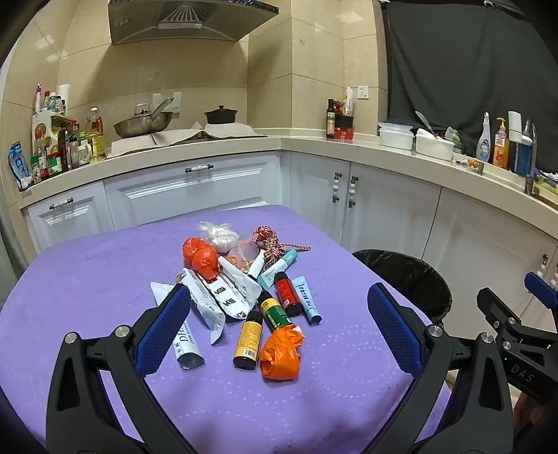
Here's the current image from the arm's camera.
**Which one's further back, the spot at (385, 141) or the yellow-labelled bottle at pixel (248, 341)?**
The spot at (385, 141), I'd say.

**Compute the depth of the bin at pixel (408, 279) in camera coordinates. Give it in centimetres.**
49.0 centimetres.

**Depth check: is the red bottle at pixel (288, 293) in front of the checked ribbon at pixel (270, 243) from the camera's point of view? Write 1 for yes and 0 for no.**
1

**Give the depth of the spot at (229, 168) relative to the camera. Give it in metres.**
Around 0.884 metres.

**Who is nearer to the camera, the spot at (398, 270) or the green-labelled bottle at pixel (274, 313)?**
The green-labelled bottle at pixel (274, 313) is in front.

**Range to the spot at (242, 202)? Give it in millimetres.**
The camera is 982 millimetres from the spot at (242, 202).

